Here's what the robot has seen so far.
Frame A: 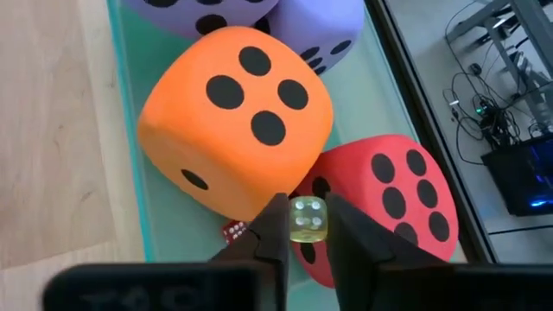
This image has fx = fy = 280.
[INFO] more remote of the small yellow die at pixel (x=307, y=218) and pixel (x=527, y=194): Pixel (x=527, y=194)
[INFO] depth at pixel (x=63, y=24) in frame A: 17.6 centimetres
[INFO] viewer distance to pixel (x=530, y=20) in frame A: 166.4 centimetres
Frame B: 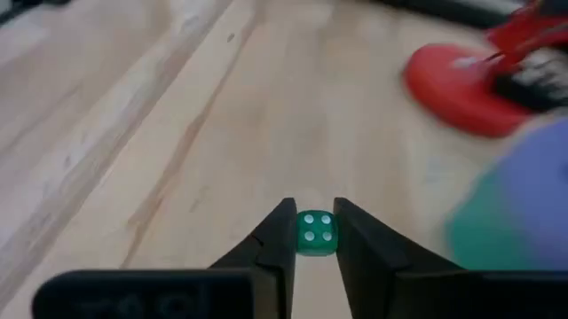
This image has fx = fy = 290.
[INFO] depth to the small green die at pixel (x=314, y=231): 9.4 centimetres
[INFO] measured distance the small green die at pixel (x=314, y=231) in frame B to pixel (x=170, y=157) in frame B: 16.1 centimetres
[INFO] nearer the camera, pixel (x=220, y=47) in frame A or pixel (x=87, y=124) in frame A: Pixel (x=220, y=47) in frame A
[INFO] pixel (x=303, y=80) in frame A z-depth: 14.3 centimetres
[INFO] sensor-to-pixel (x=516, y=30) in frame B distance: 28.2 centimetres
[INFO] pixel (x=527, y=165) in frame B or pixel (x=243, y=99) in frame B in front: Pixel (x=527, y=165) in frame B
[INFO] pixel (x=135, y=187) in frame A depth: 16.7 centimetres
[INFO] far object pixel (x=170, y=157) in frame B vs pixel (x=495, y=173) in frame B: Pixel (x=170, y=157) in frame B
